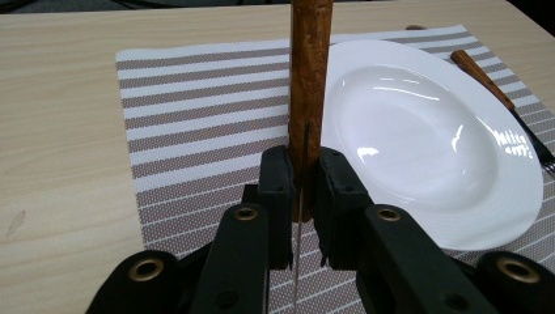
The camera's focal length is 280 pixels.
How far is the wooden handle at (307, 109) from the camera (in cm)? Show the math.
Physical size ≈ 1.0 cm
Opposite edges: (289, 109), (322, 110)
Size in pixels = √((322 - 289)² + (110 - 109)²) = 33 px
Distance from the camera = focal length · physical size / size in pixels = 280 · 1.0 / 33 = 8.5 cm
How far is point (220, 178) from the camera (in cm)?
21.3
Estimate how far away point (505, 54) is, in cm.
38.7
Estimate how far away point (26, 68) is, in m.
0.236
